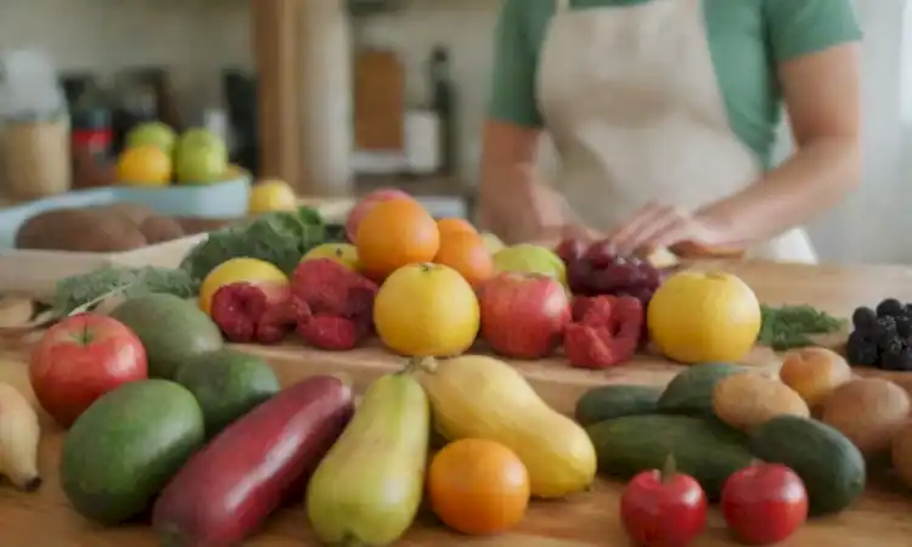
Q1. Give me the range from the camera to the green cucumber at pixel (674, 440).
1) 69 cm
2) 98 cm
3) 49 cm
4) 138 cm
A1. 4)

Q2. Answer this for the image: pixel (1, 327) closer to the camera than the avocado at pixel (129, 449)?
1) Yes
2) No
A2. 2)

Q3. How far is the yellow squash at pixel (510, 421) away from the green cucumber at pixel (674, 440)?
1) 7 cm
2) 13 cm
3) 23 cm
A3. 2)

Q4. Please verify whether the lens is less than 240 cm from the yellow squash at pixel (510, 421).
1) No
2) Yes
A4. 2)

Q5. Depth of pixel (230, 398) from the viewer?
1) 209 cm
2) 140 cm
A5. 2)

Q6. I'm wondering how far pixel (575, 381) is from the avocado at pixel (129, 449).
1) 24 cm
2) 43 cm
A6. 2)

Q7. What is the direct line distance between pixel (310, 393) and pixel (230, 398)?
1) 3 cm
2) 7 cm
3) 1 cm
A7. 2)

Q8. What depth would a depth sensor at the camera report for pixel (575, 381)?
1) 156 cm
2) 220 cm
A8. 1)

